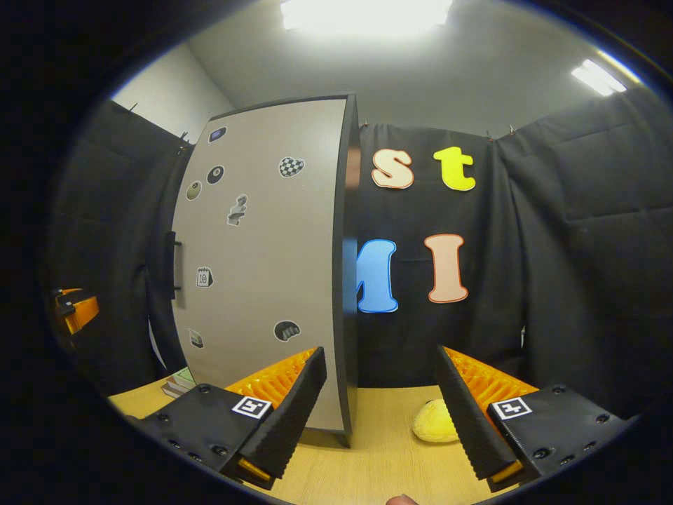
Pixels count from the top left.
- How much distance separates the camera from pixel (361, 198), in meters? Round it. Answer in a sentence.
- Pixel (361, 198) sits about 0.85 m away.
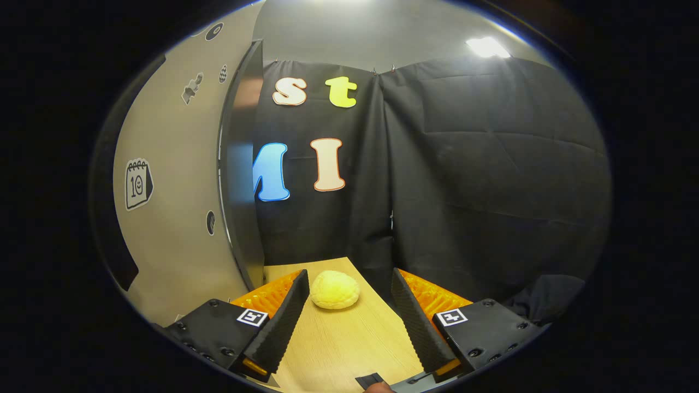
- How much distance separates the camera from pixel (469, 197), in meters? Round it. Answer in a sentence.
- Pixel (469, 197) sits about 0.59 m away.
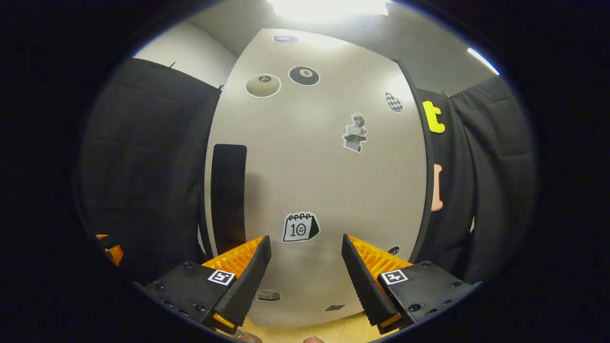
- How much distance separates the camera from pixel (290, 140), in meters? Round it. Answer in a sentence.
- Pixel (290, 140) sits about 0.18 m away.
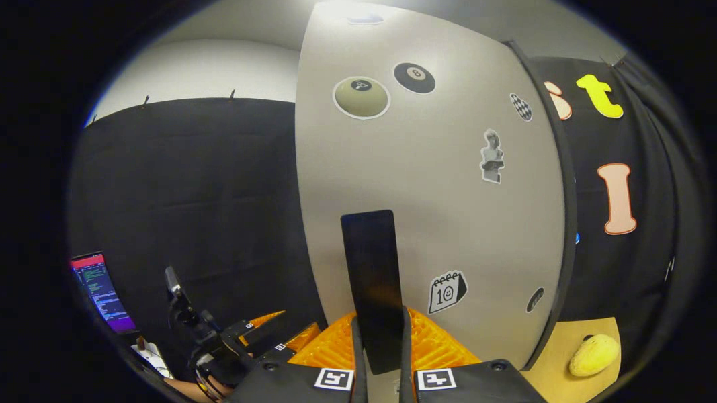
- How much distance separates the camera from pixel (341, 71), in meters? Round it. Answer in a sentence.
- Pixel (341, 71) sits about 0.15 m away.
